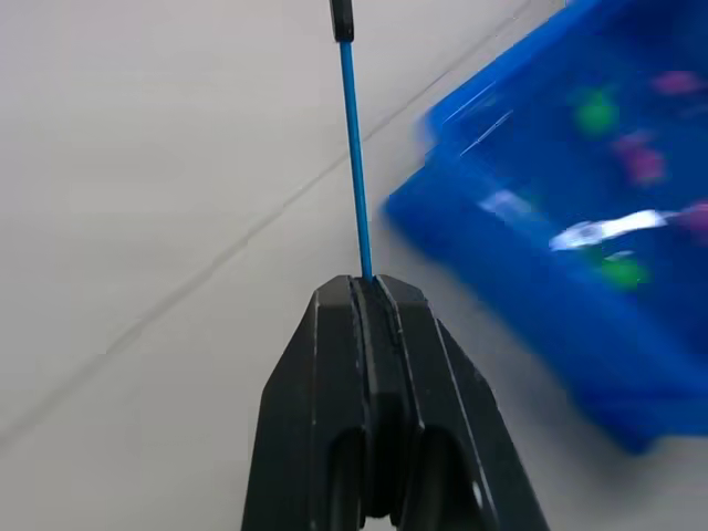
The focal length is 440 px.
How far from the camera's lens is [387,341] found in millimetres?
68

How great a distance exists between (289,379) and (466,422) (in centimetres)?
2.6

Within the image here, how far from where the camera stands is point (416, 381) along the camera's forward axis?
2.41 inches

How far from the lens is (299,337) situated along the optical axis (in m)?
0.070

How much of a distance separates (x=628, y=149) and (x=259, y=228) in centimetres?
21.6

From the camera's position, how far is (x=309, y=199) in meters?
0.230

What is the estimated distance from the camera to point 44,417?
0.174 metres

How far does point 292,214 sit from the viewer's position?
22.7 cm

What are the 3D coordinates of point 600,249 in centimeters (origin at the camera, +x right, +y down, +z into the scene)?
(12.7, -1.2, 22.3)

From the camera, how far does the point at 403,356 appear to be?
0.064 m

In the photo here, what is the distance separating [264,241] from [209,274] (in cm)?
3.2

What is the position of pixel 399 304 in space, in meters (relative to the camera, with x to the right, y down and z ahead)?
(0.008, 0.006, 0.073)

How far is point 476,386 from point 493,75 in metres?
0.158

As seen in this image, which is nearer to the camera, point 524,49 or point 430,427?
point 430,427

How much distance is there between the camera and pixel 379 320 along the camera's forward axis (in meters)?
0.071

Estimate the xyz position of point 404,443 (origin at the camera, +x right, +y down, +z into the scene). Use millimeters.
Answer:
(7, 24, 61)

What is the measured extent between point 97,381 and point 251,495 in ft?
0.526

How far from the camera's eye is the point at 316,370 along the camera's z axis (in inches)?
2.46

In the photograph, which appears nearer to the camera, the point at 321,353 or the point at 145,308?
the point at 321,353

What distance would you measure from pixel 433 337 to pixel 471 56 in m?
0.264
